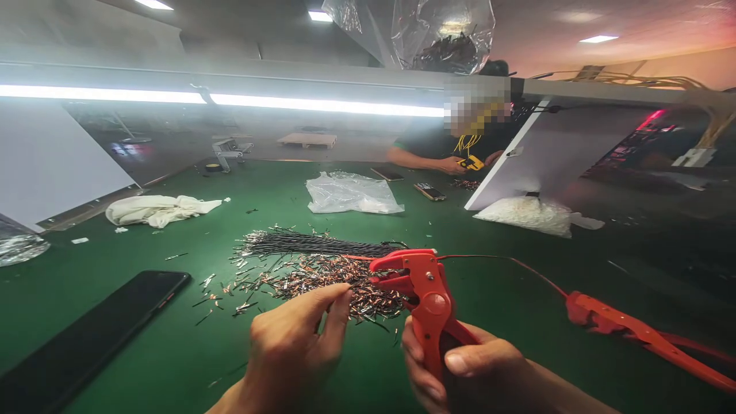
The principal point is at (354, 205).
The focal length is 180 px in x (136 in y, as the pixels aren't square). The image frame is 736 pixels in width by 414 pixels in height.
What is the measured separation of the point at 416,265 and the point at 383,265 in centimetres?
3.1

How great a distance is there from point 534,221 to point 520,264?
0.161 meters

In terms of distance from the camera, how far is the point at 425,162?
765 millimetres

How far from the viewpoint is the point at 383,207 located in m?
0.482

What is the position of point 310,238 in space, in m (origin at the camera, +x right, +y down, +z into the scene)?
(-0.091, 0.091, 0.372)

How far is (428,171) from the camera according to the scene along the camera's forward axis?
838 millimetres

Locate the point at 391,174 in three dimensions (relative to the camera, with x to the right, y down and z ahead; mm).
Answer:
(154, -177, 779)

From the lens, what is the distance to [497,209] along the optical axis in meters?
0.474

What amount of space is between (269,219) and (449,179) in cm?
70.2

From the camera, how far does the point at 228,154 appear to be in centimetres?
65.4

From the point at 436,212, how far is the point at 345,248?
31.5 cm

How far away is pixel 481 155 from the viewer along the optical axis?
68.4 centimetres

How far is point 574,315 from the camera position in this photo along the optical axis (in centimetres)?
26.1

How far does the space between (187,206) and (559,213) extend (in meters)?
0.874

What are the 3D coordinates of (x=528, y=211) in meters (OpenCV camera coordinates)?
(0.418, 0.019, 0.438)

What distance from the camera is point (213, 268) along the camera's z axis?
12.33 inches

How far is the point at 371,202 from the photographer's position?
1.568 feet
